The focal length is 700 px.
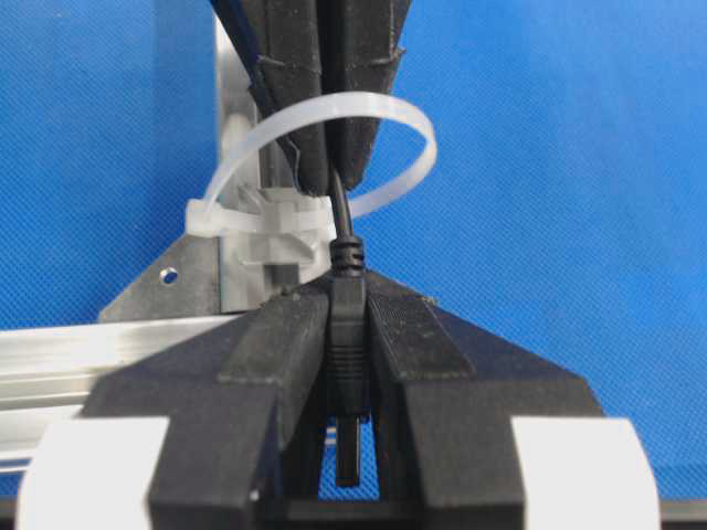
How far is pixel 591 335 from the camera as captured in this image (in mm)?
198

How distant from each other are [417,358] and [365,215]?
12.3cm

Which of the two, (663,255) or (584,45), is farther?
(584,45)

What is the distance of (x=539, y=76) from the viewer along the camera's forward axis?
232 millimetres

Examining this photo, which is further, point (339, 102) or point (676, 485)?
point (676, 485)

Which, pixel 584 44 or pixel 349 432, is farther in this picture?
pixel 584 44

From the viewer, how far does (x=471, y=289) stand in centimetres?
20.1

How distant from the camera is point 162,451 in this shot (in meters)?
0.066

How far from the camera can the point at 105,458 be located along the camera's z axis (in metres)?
0.065

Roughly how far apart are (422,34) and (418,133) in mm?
39

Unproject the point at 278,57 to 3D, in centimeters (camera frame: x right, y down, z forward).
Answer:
(-1.1, -3.7, 12.9)

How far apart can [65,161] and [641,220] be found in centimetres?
17.4

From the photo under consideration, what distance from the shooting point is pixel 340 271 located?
14.9 cm

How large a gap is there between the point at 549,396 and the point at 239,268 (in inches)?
4.18

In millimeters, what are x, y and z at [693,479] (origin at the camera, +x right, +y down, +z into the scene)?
(93, 58, 184)

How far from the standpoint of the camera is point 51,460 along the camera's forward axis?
0.065 meters

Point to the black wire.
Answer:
[339,203]

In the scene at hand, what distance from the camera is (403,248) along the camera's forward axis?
0.204 meters
